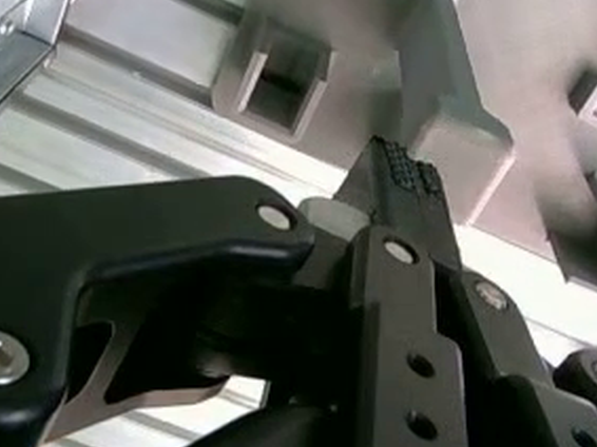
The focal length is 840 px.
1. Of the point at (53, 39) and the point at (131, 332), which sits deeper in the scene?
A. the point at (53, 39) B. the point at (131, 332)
A.
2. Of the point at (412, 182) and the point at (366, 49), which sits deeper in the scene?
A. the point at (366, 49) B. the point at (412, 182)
A.
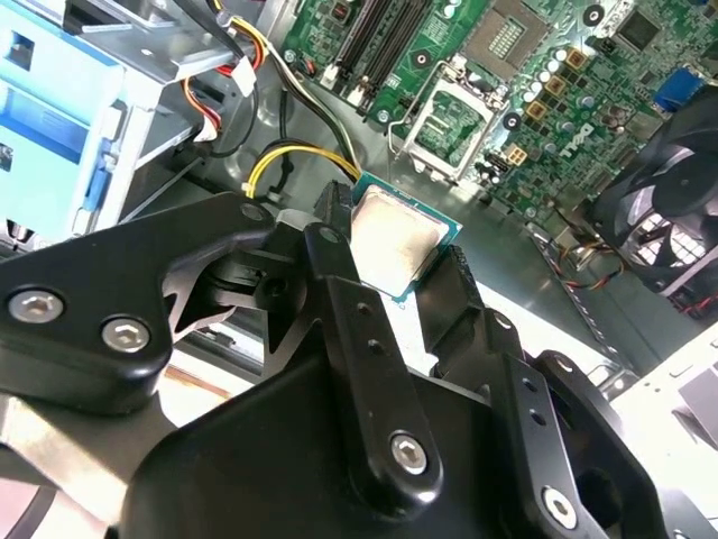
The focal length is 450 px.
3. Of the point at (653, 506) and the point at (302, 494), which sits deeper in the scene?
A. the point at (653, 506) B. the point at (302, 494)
A.
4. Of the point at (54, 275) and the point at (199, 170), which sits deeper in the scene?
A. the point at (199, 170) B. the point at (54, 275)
A.
